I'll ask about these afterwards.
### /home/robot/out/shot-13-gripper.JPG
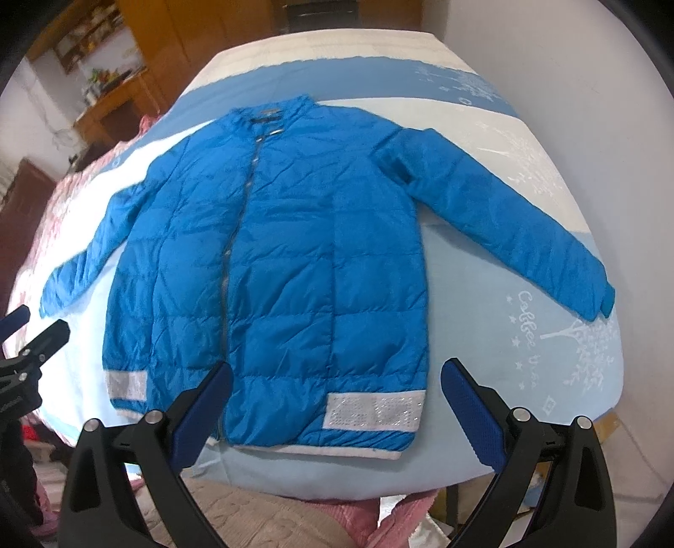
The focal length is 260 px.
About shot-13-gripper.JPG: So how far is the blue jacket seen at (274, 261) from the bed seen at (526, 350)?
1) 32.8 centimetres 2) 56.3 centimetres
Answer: 1) 32.8 centimetres
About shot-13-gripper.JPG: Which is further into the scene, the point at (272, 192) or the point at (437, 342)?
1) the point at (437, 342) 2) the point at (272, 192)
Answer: 2) the point at (272, 192)
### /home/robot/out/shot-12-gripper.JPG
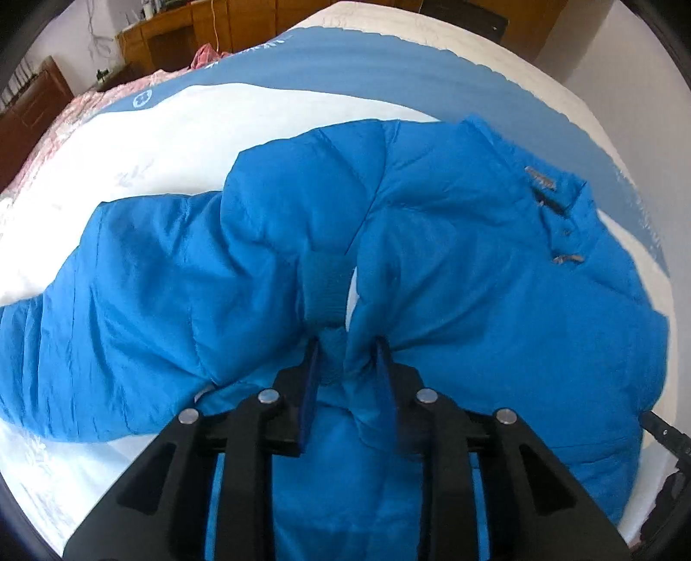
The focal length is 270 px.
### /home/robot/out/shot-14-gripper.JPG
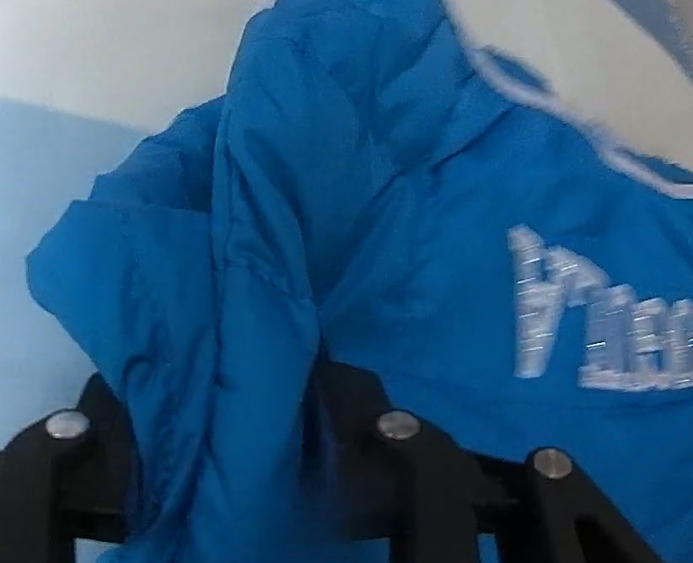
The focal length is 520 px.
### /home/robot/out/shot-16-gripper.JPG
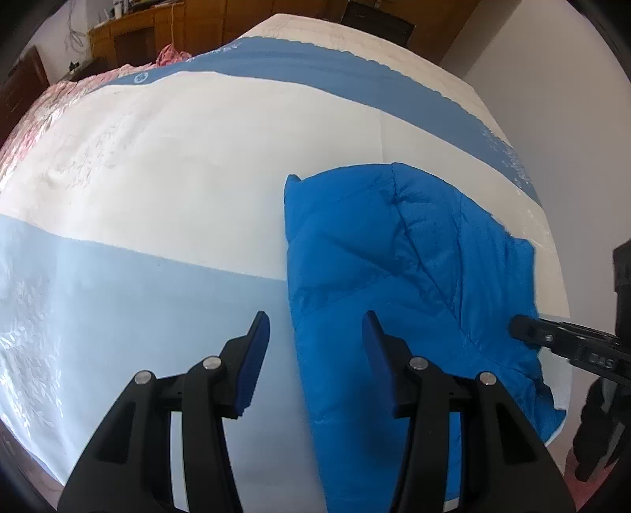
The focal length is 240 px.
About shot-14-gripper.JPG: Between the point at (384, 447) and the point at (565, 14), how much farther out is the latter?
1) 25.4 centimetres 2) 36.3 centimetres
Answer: 1) 25.4 centimetres
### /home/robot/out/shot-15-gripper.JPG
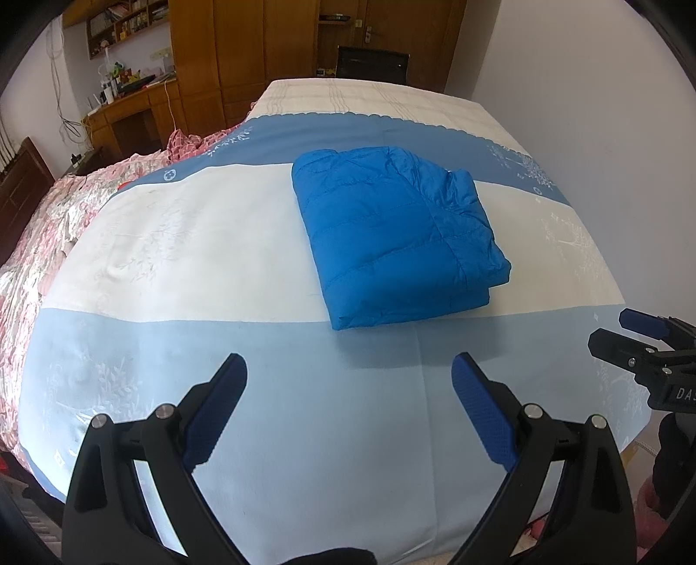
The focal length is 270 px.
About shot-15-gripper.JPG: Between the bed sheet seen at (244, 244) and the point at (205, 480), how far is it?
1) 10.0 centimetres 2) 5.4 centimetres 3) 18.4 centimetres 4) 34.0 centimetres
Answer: 4) 34.0 centimetres
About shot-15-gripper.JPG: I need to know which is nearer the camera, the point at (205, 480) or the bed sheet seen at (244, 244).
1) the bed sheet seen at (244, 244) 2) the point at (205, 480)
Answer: 2) the point at (205, 480)
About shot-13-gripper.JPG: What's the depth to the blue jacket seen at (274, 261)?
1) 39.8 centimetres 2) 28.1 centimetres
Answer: 2) 28.1 centimetres
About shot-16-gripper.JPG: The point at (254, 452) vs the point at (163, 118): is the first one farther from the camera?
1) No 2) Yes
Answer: 1) No
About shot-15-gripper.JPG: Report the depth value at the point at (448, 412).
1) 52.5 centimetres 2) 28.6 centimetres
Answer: 2) 28.6 centimetres
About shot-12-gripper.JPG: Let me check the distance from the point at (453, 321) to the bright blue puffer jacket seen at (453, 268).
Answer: 3.0 centimetres
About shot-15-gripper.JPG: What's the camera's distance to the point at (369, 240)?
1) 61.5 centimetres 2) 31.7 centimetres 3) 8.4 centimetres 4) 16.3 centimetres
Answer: 2) 31.7 centimetres
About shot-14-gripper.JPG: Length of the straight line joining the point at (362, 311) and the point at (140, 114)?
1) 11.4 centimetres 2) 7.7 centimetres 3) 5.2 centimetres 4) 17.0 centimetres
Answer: 1) 11.4 centimetres
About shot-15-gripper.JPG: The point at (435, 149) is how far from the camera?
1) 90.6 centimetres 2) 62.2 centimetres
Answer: 2) 62.2 centimetres
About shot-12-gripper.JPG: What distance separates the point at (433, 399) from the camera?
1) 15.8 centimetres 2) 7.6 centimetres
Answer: 2) 7.6 centimetres
